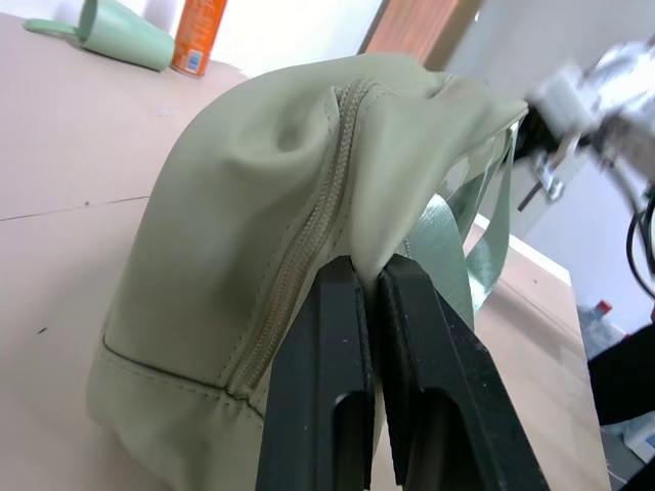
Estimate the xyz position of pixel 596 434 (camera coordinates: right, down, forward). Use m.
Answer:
(0.237, 0.166, 0.349)

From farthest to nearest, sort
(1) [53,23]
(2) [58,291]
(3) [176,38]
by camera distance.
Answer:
(3) [176,38] → (1) [53,23] → (2) [58,291]

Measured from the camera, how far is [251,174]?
105 mm

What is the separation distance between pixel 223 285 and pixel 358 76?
76 millimetres

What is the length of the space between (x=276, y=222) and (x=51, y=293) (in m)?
0.159

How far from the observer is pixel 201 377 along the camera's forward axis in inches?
4.37

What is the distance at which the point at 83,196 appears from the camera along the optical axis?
0.277 metres

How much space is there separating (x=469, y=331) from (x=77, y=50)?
0.626m

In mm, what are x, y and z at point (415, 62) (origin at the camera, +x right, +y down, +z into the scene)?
(33, -69, 151)

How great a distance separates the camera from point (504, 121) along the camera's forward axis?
5.13 inches

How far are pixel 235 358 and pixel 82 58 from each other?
1.818ft

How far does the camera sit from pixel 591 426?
1.175 feet

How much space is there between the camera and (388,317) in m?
0.072

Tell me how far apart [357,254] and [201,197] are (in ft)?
0.157

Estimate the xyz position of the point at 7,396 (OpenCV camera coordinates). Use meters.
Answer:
(-0.121, 0.057, 0.151)

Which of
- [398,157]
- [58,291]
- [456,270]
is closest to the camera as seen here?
[398,157]

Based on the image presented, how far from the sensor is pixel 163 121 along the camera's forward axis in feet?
1.504

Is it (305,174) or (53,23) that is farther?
(53,23)

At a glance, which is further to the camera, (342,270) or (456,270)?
(456,270)

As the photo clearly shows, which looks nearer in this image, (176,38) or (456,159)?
(456,159)

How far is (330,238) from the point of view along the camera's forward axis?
0.103 metres

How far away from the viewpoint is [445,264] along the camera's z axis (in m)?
0.123
